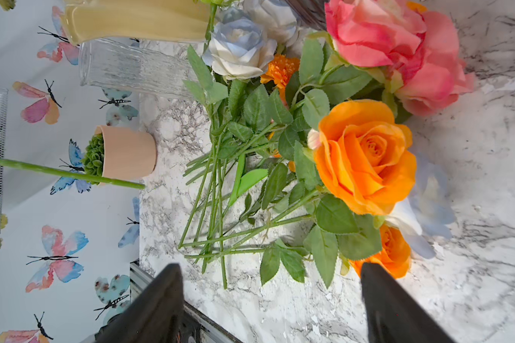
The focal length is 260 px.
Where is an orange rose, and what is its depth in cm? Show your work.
Position in the image: (366, 166)
Opposite edges: (329, 189), (399, 124)
Span in the image = √((399 − 329)² + (189 − 124)²) = 96 px
True span ≈ 6.8 cm
Depth = focal length × true span ÷ span in the image = 260 × 6.8 ÷ 96 = 18.4 cm
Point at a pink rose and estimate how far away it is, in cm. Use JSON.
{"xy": [376, 29], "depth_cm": 17.9}
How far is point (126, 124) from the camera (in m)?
0.809
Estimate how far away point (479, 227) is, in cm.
20.5
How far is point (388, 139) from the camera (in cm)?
18.4
